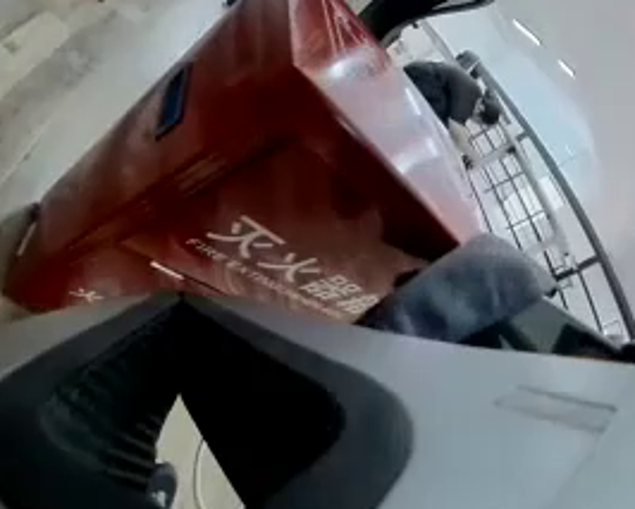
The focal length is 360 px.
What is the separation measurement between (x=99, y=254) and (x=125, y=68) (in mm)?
677

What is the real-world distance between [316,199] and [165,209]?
10.5cm

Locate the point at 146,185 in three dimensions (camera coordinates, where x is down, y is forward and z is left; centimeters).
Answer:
(-4.4, 23.4, 11.8)

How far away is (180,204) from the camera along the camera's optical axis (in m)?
0.240

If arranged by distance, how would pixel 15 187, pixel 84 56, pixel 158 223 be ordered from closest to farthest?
pixel 158 223 → pixel 15 187 → pixel 84 56

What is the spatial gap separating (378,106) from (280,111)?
8.7cm

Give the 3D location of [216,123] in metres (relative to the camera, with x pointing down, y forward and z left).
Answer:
(-0.075, 0.198, 0.057)

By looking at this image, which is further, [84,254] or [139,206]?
[84,254]

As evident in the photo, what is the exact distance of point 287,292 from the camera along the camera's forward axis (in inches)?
14.62

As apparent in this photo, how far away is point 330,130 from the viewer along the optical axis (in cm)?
18.7

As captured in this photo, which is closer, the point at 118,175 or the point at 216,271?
the point at 118,175

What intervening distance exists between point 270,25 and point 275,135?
67 mm

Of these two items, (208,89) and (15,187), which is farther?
(15,187)

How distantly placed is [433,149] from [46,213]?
0.482 m

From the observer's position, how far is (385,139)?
0.730 feet

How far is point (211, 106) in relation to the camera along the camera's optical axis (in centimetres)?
20.6

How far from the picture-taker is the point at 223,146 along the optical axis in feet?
0.648

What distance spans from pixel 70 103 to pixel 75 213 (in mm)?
429

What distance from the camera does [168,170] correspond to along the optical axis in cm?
22.2

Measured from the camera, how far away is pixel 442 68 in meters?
2.432

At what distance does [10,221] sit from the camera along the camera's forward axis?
435mm

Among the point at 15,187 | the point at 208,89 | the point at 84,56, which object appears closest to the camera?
the point at 208,89

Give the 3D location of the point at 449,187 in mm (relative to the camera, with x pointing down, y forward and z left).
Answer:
(-52, 330, -116)
